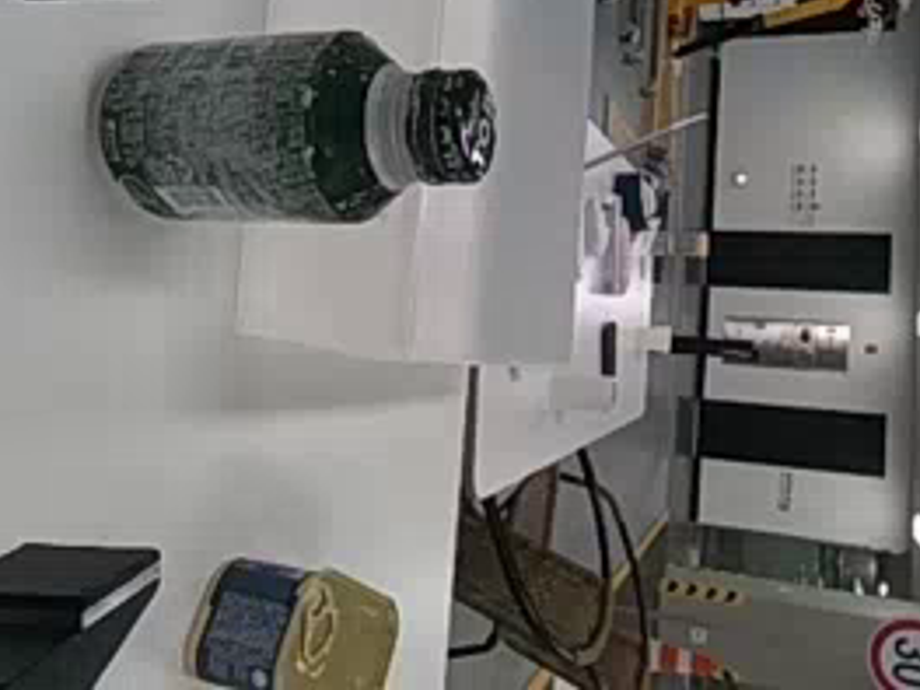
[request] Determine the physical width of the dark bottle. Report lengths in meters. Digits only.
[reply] 0.059
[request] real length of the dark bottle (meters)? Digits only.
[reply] 0.138
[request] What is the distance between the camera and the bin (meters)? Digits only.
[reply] 0.318
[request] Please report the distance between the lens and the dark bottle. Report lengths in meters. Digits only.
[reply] 0.242
